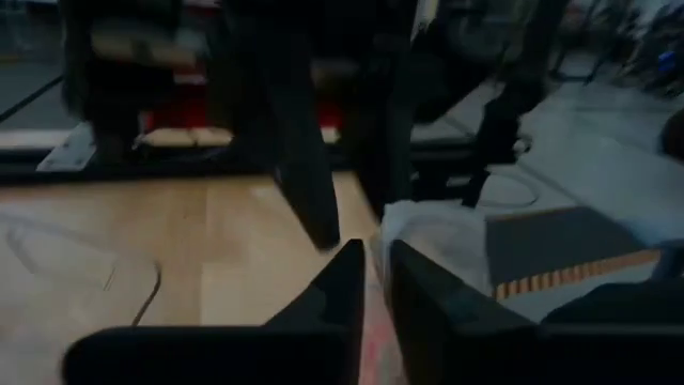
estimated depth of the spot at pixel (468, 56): 172 millimetres
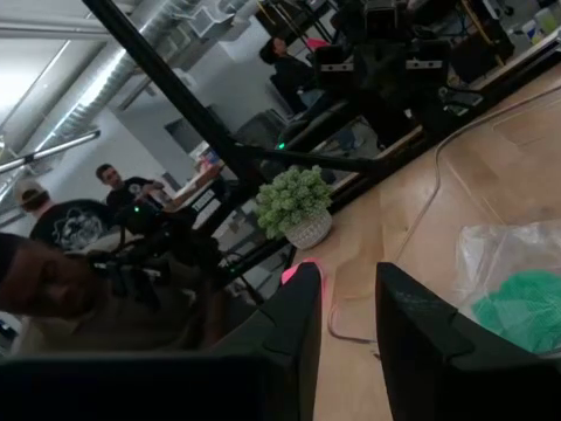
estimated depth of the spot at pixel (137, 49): 738 millimetres
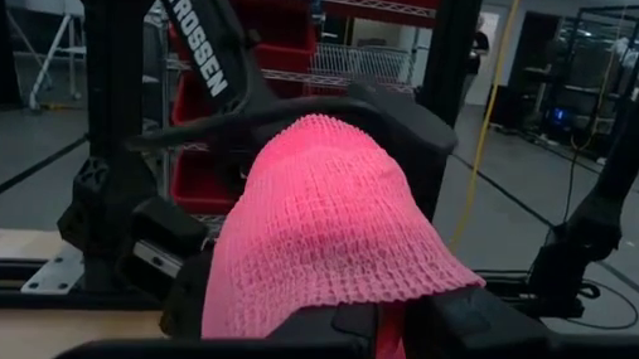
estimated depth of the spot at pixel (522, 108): 4865 millimetres
